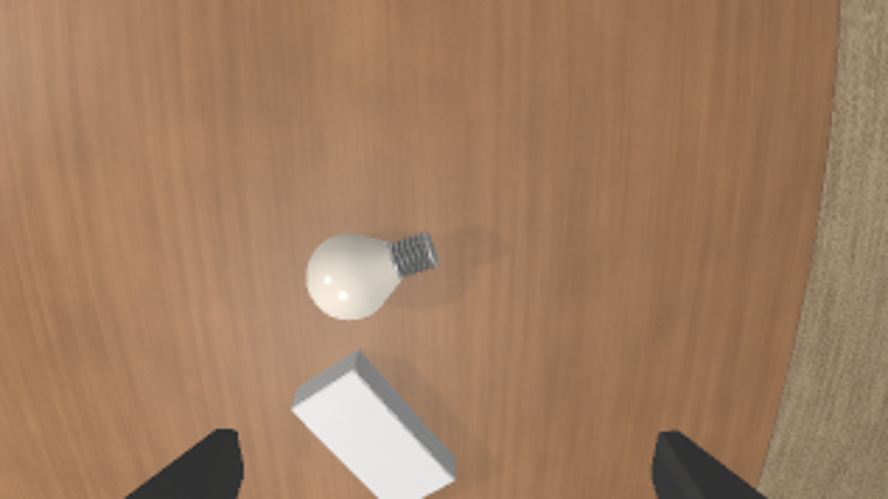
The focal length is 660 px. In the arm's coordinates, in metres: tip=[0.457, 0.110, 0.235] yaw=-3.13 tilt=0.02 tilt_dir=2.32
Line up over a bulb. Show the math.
Bulb: at (365, 270)
Where the gripper would land: (444, 230)
Error right in the picture: about -0.027 m
Error up in the picture: about -0.006 m
Picture right, in the arm's axes = (cos(yaw), sin(yaw)) = (cos(-3.13), sin(-3.13)) = (-1.000, -0.012)
Picture up, in the arm's axes = (-sin(yaw), cos(yaw)) = (0.012, -1.000)
Move = error right * picture right + error up * picture up = -0.027 * (-1.000, -0.012) + (-0.006) * (0.012, -1.000) = (0.027, 0.006) m
Goal = tip + move = (0.457, 0.110) + (0.027, 0.006) = (0.484, 0.116) m
Distance to move = sqrt(0.027^2 + 0.006^2) = 0.028 m
Lined up before the move (within 0.02 m)? 0.028 >= 0.02, so no
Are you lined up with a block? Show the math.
Block: at (373, 433)
Where the gripper would land: (444, 230)
Error right in the picture: about -0.028 m
Error up in the picture: about -0.081 m
Picture right, in the arm's axes = (cos(yaw), sin(yaw)) = (cos(-3.13), sin(-3.13)) = (-1.000, -0.012)
Picture up, in the arm's axes = (-sin(yaw), cos(yaw)) = (0.012, -1.000)
Move = error right * picture right + error up * picture up = -0.028 * (-1.000, -0.012) + (-0.081) * (0.012, -1.000) = (0.027, 0.081) m
Goal = tip + move = (0.457, 0.110) + (0.027, 0.081) = (0.484, 0.191) m
Distance to move = sqrt(0.027^2 + 0.081^2) = 0.085 m
Lined up (within 0.02 m)? 0.085 >= 0.02, so no
